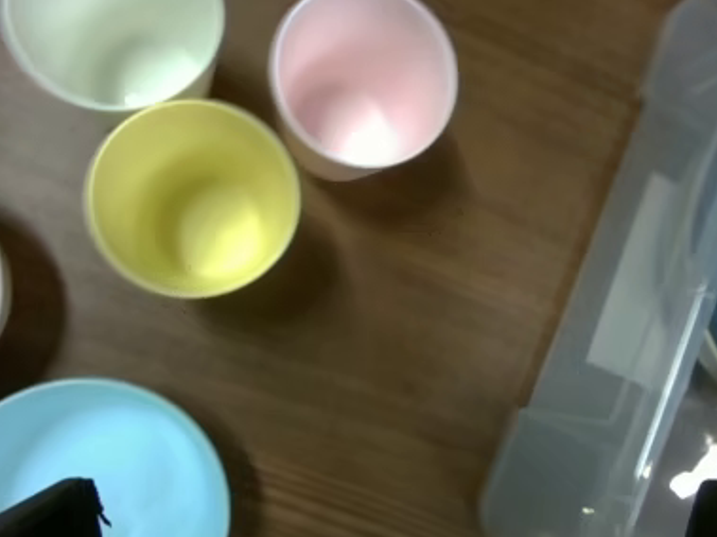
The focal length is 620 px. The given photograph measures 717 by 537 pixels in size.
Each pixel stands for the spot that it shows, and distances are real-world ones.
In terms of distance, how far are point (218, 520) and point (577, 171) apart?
0.272m

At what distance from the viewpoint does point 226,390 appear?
0.316m

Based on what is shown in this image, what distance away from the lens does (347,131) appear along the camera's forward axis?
33.5 centimetres

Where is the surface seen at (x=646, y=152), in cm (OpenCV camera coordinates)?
(16.3, -6.6, 33.9)

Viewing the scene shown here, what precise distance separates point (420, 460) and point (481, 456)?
0.035 m

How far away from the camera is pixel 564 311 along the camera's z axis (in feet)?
1.149

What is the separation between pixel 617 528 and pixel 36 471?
259mm

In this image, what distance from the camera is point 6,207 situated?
306mm

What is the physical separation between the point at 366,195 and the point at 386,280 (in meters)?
0.047

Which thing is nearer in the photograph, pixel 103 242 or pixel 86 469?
pixel 103 242

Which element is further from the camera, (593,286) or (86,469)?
(593,286)

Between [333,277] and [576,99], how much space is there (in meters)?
0.180

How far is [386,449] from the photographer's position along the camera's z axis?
328 mm

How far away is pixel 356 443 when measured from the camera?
1.067 feet

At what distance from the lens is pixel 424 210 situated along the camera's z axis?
340 mm

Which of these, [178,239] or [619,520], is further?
[178,239]

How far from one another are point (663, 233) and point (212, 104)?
0.202 meters

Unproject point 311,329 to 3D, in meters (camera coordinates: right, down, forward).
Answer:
(-0.024, 0.033, 0.325)

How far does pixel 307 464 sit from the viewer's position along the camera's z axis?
320 millimetres

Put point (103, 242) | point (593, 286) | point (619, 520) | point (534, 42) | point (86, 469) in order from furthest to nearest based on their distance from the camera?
point (534, 42)
point (593, 286)
point (86, 469)
point (103, 242)
point (619, 520)

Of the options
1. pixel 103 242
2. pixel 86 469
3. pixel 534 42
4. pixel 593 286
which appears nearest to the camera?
pixel 103 242

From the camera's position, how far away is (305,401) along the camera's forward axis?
0.322 m

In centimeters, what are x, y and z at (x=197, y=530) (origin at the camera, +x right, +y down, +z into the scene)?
(-7.7, 12.7, 29.7)
